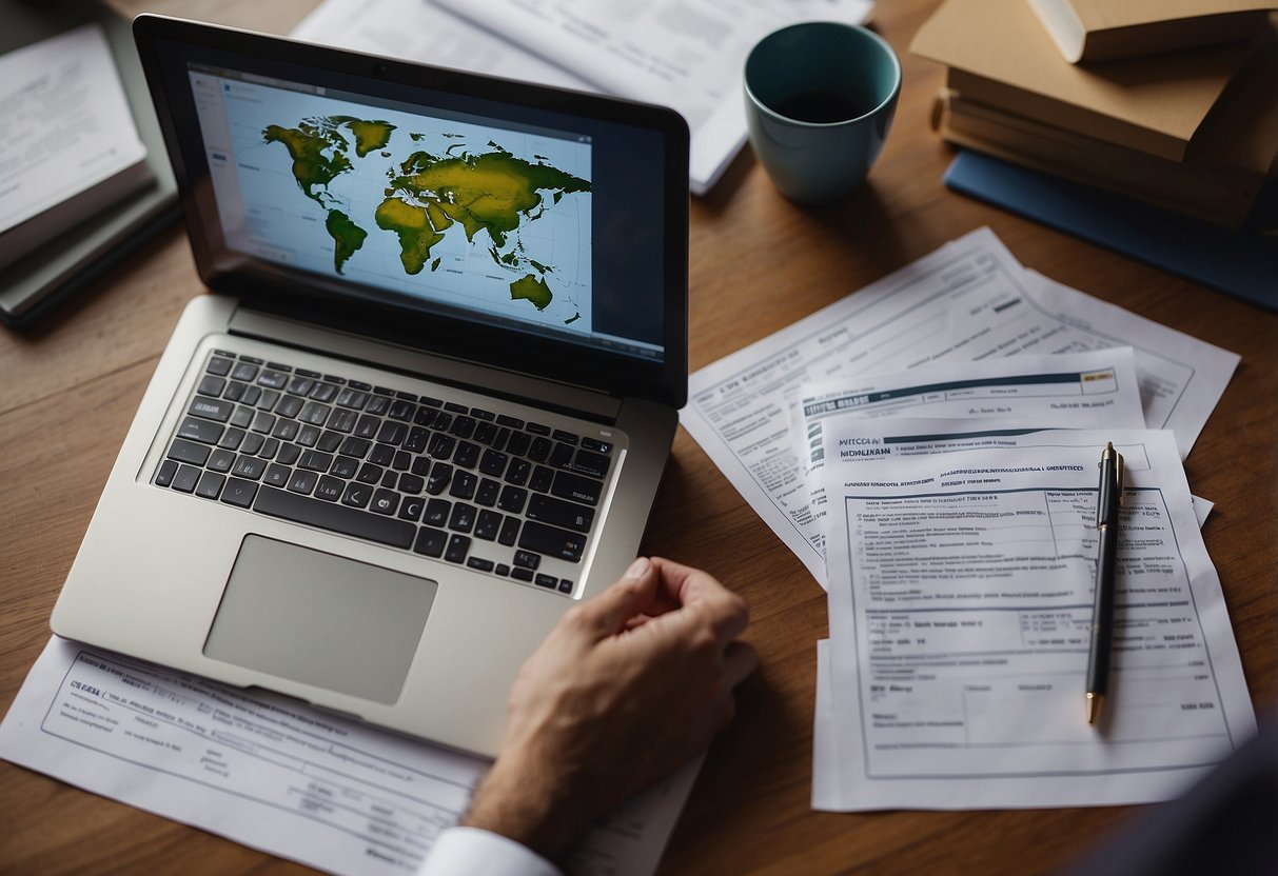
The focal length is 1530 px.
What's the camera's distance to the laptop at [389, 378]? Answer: 90.9 centimetres.
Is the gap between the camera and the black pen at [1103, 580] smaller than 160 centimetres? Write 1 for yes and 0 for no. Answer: 1
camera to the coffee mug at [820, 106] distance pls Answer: 98.3 centimetres.
